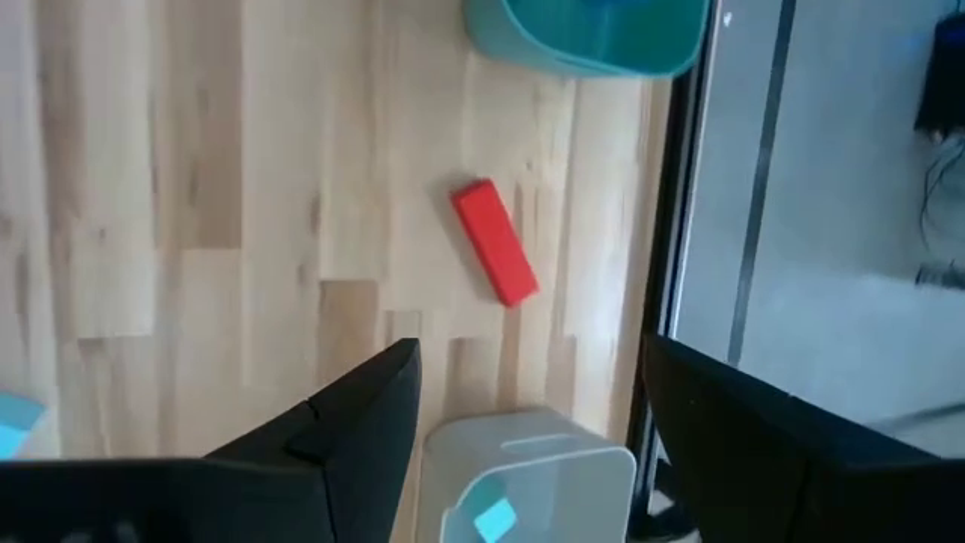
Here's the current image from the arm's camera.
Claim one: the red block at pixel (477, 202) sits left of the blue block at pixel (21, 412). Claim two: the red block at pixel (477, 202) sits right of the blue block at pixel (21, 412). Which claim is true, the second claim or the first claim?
the second claim
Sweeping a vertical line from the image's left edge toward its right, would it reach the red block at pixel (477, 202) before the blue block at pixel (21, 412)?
no
